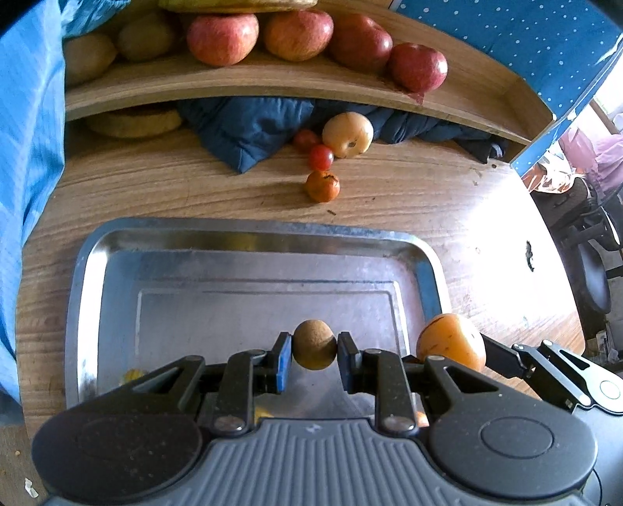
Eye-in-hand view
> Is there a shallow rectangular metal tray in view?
Yep.
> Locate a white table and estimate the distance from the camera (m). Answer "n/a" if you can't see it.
n/a
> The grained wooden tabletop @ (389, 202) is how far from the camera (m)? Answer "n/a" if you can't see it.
0.279 metres.
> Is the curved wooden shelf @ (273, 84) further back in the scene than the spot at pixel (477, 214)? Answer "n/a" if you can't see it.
Nope.
